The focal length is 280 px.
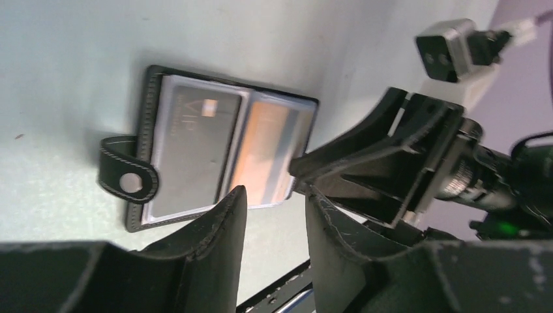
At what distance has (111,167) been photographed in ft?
0.441

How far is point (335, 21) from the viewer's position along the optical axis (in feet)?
0.808

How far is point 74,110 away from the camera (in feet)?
0.443

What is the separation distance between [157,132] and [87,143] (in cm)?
3.6

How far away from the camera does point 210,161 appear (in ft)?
0.647

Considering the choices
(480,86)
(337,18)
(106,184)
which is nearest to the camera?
(106,184)

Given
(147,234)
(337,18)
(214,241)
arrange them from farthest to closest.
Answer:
(337,18), (147,234), (214,241)

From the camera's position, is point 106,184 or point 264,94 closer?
point 106,184

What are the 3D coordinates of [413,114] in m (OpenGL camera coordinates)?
(0.113, 0.036, -0.232)

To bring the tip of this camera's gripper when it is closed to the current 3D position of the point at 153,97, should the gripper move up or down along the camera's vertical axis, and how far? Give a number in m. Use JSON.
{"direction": "up", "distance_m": 0.051}

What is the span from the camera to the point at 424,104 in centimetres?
20.8

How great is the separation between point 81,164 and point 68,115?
2.7cm

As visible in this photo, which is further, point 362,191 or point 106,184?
point 362,191

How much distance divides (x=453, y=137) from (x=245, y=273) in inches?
9.08

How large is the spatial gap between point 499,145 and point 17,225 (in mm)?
862

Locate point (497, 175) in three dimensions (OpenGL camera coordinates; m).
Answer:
(0.183, -0.015, -0.231)

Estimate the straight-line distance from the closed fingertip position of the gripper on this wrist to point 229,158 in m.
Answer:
0.070

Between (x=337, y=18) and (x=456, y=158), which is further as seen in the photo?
(x=337, y=18)

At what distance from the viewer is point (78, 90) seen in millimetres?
133

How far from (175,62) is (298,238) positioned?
0.259 meters

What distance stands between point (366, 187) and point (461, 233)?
0.736 metres

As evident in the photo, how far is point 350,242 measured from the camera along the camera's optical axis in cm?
7.4

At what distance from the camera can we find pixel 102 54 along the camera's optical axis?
0.135 metres

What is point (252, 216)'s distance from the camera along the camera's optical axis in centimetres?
26.6

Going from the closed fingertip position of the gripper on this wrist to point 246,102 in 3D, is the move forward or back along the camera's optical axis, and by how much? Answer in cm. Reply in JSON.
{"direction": "forward", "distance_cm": 5.2}

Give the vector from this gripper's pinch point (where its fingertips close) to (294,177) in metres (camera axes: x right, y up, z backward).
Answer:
(0.017, -0.001, -0.120)

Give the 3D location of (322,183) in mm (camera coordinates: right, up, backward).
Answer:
(34, -20, -217)
